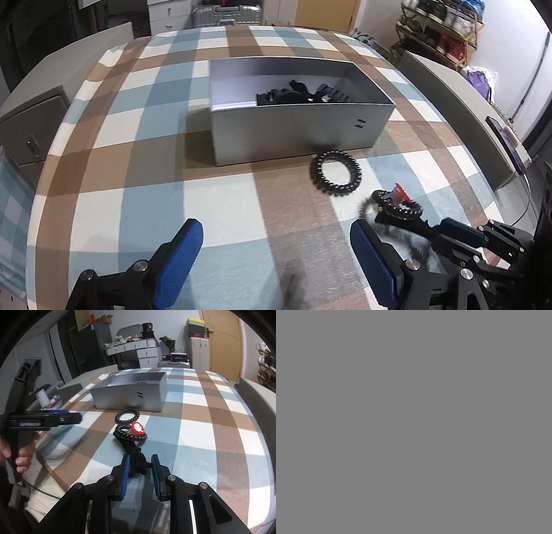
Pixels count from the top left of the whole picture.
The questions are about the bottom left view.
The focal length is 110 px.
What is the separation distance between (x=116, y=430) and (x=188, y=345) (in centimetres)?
218.4

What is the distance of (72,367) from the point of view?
6.488 feet

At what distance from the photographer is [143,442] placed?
0.169 m

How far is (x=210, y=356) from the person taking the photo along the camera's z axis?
1.342 metres

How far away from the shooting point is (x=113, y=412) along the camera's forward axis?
25.1cm

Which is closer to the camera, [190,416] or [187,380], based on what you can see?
[190,416]

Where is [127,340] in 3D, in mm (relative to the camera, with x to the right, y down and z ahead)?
(-237, -1562, 1363)

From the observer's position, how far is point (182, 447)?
14.9cm

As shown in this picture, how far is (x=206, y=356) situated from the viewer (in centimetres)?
106.3

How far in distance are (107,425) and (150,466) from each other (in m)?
0.139

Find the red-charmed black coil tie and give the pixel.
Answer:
(133,433)

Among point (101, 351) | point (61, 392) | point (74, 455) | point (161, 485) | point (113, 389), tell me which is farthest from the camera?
point (101, 351)

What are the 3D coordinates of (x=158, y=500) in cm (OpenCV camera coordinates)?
(1.9, 8.1, 10.1)

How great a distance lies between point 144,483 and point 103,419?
174 mm

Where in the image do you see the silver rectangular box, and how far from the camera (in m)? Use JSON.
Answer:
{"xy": [131, 396], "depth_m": 0.215}

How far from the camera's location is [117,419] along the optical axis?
0.215 meters

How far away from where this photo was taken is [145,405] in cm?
22.0

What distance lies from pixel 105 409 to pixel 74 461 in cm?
16.0

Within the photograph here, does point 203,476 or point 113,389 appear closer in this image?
point 203,476
